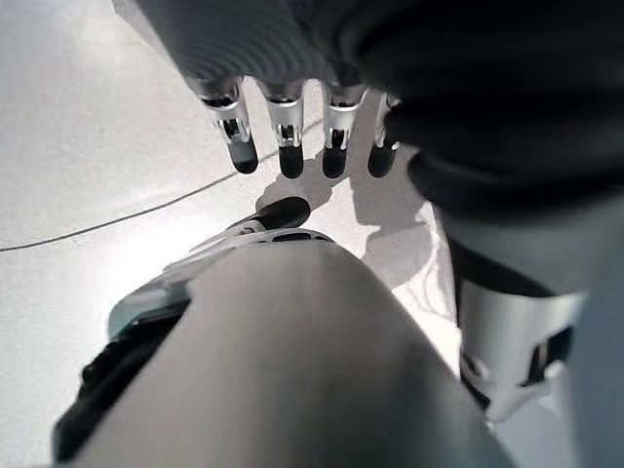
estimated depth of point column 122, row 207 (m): 0.59
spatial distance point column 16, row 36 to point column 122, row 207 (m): 0.36
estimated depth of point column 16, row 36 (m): 0.55
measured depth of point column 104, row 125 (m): 0.58
